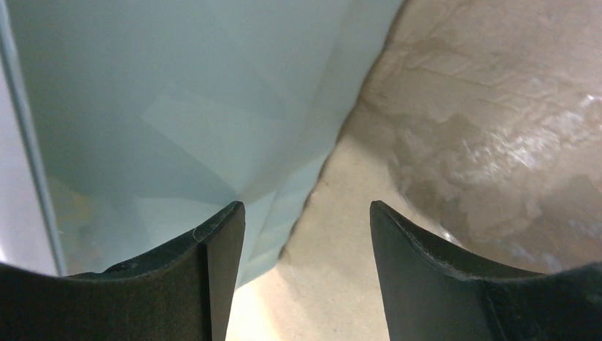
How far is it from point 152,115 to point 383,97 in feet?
0.35

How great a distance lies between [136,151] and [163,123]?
0.01 metres

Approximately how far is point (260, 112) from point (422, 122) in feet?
0.24

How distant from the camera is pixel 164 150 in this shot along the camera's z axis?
10.8 centimetres

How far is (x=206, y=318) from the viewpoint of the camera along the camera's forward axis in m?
0.09

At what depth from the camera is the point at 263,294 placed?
295 mm

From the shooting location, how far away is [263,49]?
11.3cm

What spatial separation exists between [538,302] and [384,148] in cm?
12.2

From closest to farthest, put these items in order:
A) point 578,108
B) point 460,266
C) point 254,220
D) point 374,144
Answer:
1. point 460,266
2. point 578,108
3. point 374,144
4. point 254,220

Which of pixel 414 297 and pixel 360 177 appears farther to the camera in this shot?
pixel 360 177

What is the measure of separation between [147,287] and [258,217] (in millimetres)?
129

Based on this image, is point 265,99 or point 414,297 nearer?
point 414,297

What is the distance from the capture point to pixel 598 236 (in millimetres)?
98

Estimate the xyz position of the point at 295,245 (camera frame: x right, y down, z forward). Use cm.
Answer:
(-0.4, 5.7, 24.0)

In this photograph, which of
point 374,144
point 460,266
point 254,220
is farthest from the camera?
point 254,220

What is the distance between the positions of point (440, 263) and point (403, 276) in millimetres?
22

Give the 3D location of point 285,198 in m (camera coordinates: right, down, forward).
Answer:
(-0.009, 0.018, 0.201)

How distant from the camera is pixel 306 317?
24.2 centimetres

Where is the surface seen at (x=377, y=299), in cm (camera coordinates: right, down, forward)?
(4.4, 7.4, 18.0)

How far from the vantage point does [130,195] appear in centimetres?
10.9

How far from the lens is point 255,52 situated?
0.11 metres

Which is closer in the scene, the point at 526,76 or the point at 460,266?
the point at 460,266

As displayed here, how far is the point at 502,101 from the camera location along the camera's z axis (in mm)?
115
